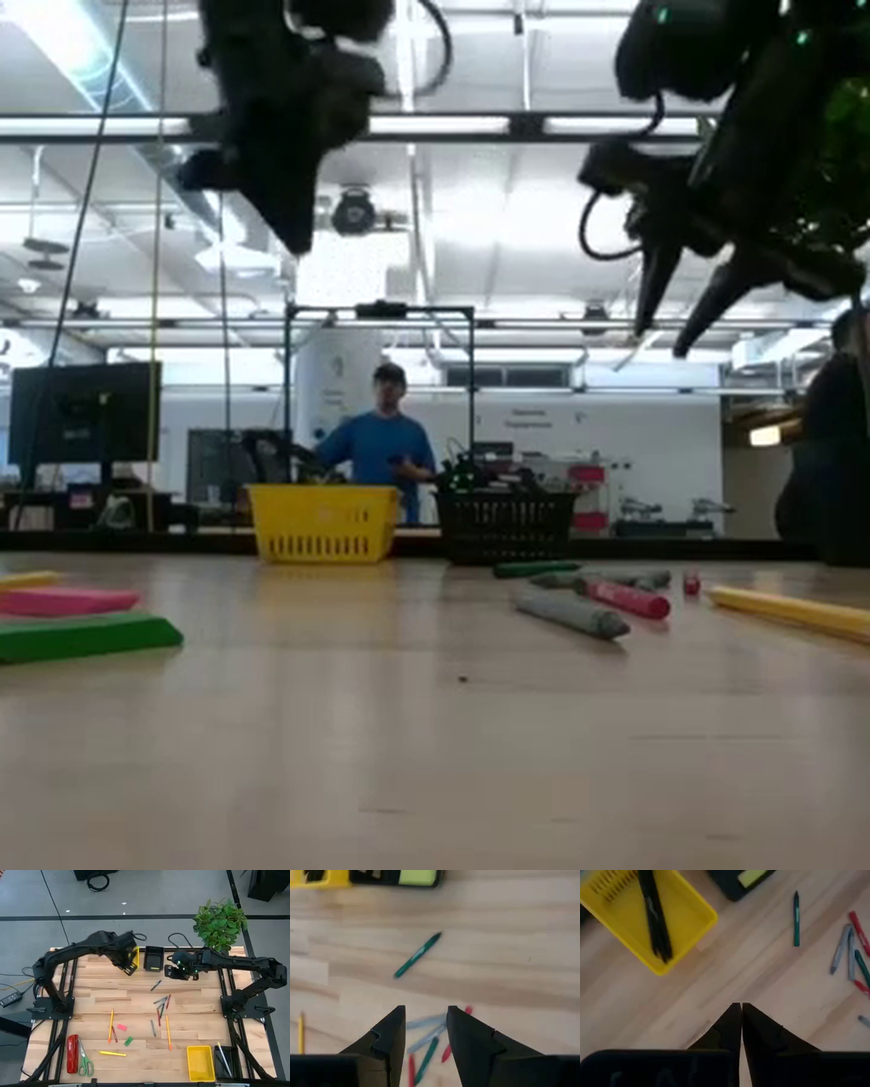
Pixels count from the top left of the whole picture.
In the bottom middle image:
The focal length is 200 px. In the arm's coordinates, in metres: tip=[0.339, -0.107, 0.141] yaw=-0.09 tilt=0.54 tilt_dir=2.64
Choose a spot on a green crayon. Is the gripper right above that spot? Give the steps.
Green crayon: pixel (419, 955)
Spot straight below the gripper: (477, 980)
Gap right in the image ~ -0.075 m
Gap up in the image ~ 0.028 m
Image right, in the arm's axes = (cos(yaw), sin(yaw)) = (cos(-0.09), sin(-0.09)) = (0.996, -0.090)
Image up, in the arm's axes = (-sin(yaw), cos(yaw)) = (0.090, 0.996)
Move = gap right * image right + gap up * image up = -0.075 * (0.996, -0.090) + 0.028 * (0.090, 0.996) = (-0.072, 0.035) m
Goal = tip + move = (0.339, -0.107) + (-0.072, 0.035) = (0.267, -0.072) m
Distance to move = sqrt((-0.072)**2 + 0.035**2) = 0.080 m
Lined up (within 0.02 m)? 0.080 >= 0.02, so no
